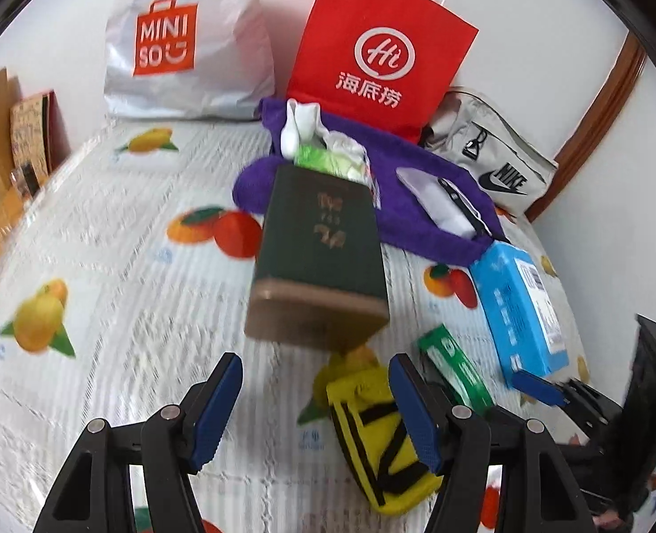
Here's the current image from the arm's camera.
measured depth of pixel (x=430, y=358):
20.3 cm
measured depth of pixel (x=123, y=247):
17.6 cm
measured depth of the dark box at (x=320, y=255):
15.6 cm
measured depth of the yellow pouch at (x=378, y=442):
14.5 cm
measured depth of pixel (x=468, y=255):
29.1 cm
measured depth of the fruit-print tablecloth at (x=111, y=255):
16.8 cm
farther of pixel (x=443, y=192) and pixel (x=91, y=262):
pixel (x=443, y=192)
